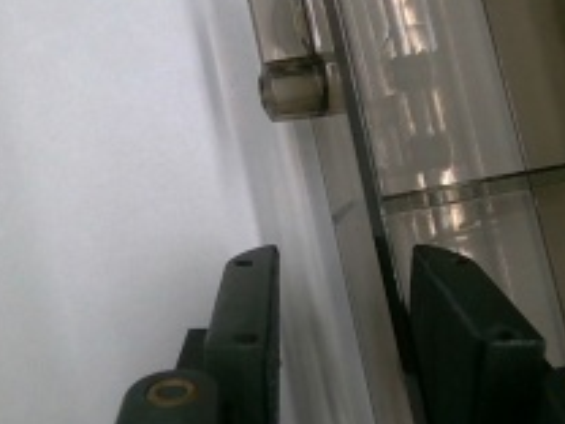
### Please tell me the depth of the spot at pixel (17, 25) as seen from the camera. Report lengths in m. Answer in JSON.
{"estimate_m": 0.124}

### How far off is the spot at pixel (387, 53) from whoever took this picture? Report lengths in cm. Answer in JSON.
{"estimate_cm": 13.2}

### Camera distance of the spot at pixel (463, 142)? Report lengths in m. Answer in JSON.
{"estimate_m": 0.130}

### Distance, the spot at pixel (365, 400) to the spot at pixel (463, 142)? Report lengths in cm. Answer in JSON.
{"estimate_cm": 6.0}

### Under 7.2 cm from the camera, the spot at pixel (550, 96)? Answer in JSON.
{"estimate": false}

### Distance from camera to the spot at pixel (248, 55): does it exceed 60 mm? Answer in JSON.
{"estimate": true}

